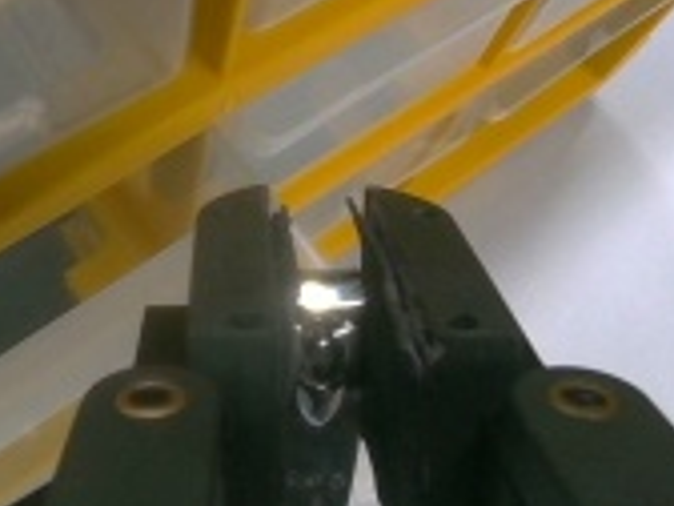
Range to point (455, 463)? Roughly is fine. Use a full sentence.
Point (455, 463) sits 8 centimetres from the camera.
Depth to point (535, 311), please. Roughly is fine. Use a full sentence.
Point (535, 311) lies at roughly 40 centimetres from the camera.
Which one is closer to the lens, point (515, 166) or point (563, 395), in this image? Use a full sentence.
Weighing point (515, 166) against point (563, 395) for camera distance, the nearer is point (563, 395).
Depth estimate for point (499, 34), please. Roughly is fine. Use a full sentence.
The distance between the lens and point (499, 34) is 27 centimetres.
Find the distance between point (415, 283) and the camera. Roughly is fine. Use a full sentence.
In this image, the depth of point (415, 283) is roughly 9 centimetres.
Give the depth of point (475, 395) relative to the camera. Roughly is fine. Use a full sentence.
Measured from the camera, point (475, 395) is 8 centimetres away.
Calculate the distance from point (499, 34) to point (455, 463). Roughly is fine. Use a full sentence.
The 3D distance between point (499, 34) and point (455, 463) comes to 21 centimetres.
